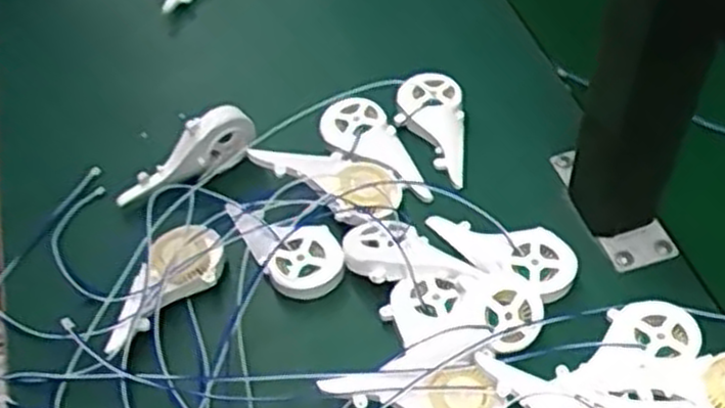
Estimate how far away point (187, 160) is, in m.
0.50
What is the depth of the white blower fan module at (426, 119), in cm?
54.3
